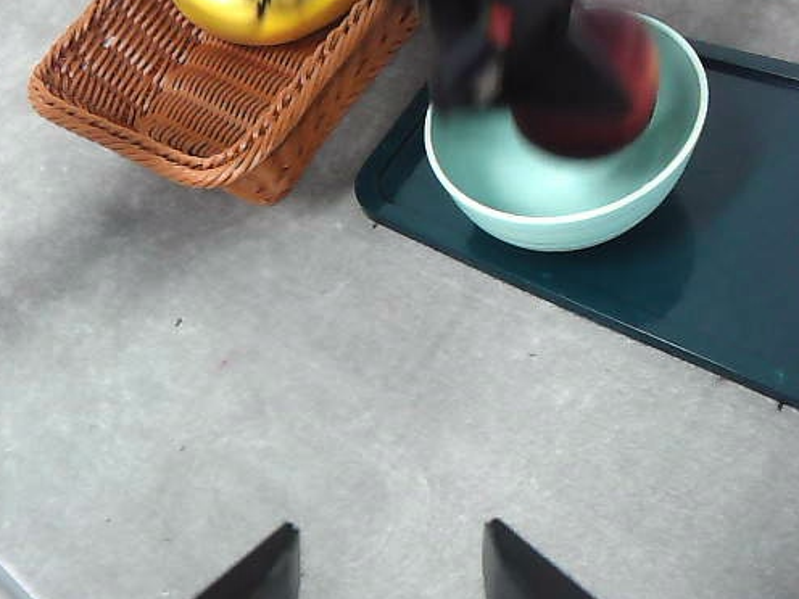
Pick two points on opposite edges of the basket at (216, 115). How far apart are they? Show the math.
Physical size ~ 19.4 cm
Edges: (29, 95), (358, 95)
Size in pixels = 358 - 29 = 329 px
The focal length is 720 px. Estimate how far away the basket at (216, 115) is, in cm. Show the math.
Distance = focal length * physical size / size in pixels = 720 * 19.4 / 329 = 42.5 cm
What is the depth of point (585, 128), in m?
0.301
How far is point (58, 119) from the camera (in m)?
0.419
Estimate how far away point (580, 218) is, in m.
0.291
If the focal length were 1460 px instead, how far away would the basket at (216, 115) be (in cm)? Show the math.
Distance = focal length * physical size / size in pixels = 1460 * 19.4 / 329 = 86.1 cm
